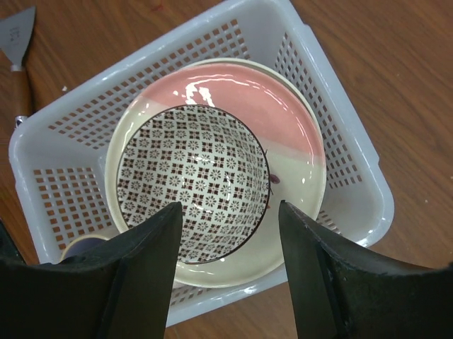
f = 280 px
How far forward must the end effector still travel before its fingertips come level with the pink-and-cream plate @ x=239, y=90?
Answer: It's 150 millimetres.
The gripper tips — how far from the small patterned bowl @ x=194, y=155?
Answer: Around 93 millimetres to the small patterned bowl @ x=194, y=155.
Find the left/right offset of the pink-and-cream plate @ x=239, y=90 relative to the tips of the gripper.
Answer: Close to 8 millimetres right.
